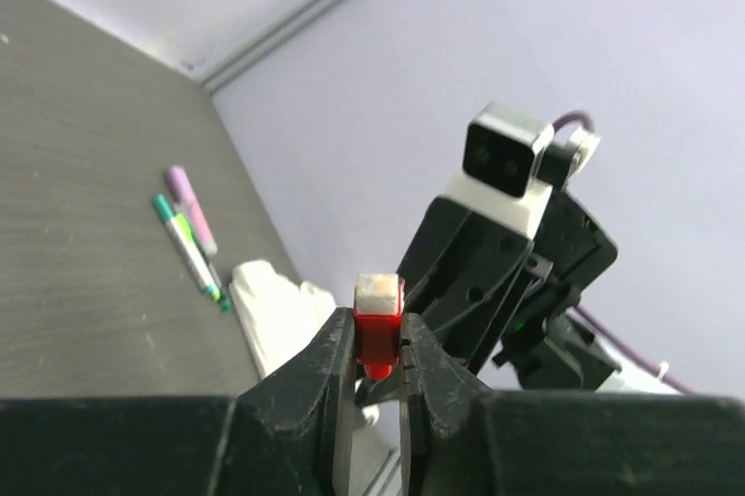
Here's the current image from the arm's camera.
Question: If I stand where the camera is, which way do I move my hand to go from the pink-purple pen at (189, 207) to the short red pen cap at (378, 328), right or left?
Answer: right

Question: In a depth map from this camera where larger values mean farther, would the pink-purple pen at (189, 207) have a smaller value than the short red pen cap at (378, 328)?
Answer: no

Question: After rotating the image 180 degrees, does the short red pen cap at (378, 328) appear to the left of the green pen at (189, 246)?
Answer: yes

Question: Under the convention that brightness falls off with distance from the lens in a depth image, which object shows up more dimly, the short red pen cap at (378, 328) or the green pen at (189, 246)?
Answer: the green pen

Question: If the left and right halves of the photo were swapped, would the green pen at (189, 246) end up in the left half?
Answer: no

